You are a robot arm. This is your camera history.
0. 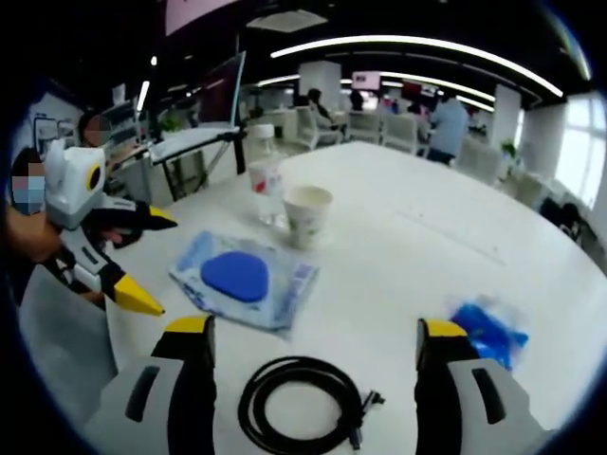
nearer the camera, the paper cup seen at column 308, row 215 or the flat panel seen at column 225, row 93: the paper cup
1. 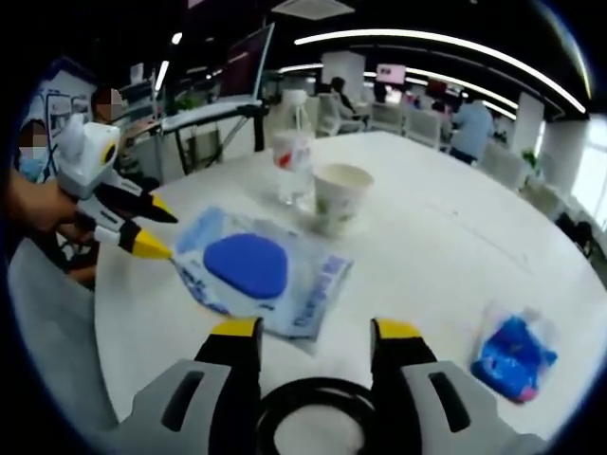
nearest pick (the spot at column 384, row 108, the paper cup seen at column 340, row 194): the paper cup seen at column 340, row 194
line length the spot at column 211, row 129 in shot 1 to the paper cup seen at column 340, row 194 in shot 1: 182.0 cm
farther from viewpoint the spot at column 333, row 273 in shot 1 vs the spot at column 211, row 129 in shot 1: the spot at column 211, row 129 in shot 1
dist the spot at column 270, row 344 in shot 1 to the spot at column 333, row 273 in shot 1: 9.1 cm
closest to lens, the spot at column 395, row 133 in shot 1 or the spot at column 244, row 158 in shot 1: the spot at column 244, row 158 in shot 1
